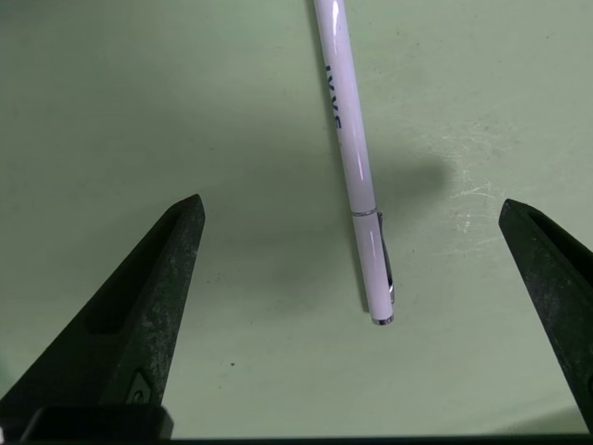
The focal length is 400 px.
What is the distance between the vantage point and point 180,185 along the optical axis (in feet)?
0.474

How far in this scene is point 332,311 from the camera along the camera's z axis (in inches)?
6.34

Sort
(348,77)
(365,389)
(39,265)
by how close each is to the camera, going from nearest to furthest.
(348,77)
(39,265)
(365,389)

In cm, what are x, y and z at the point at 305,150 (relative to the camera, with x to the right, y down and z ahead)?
(0.3, -2.5, 14.1)

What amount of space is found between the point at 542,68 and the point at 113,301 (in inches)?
5.92

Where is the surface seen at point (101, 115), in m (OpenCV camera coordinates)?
(-0.065, -0.036, 0.137)

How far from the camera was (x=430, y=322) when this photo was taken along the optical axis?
16.4 centimetres

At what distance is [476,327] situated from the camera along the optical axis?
6.49 inches

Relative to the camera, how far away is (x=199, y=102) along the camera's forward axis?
5.36 inches

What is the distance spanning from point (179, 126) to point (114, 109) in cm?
2.2

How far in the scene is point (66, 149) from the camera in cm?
14.0

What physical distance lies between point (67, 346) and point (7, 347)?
0.394ft

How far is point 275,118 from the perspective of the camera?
0.138m

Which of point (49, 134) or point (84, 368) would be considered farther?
point (49, 134)

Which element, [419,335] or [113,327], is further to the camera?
[419,335]

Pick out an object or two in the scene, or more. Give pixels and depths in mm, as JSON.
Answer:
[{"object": "white pen", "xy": [357, 155], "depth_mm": 137}]

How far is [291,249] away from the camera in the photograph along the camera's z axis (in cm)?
15.2

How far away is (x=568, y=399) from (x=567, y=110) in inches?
5.31
